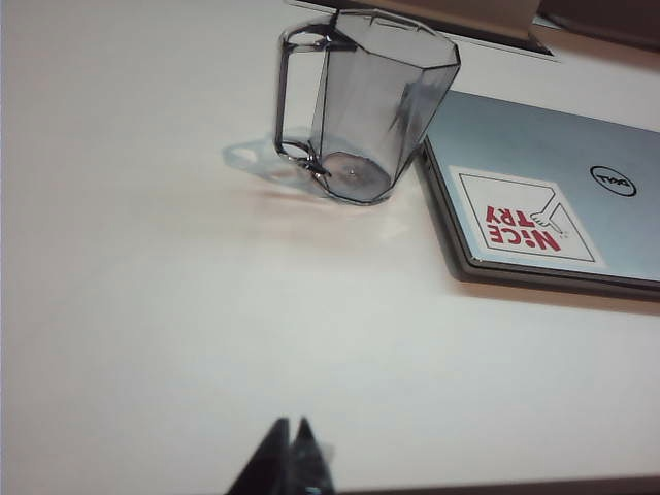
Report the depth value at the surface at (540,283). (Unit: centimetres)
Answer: 29.7 centimetres
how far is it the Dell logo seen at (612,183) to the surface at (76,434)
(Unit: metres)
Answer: 0.406 metres
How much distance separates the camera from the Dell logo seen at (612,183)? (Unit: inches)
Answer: 15.3 inches
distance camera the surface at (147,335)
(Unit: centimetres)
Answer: 21.7 centimetres
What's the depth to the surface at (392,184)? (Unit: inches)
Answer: 12.4 inches
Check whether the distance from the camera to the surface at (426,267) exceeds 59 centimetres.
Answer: no
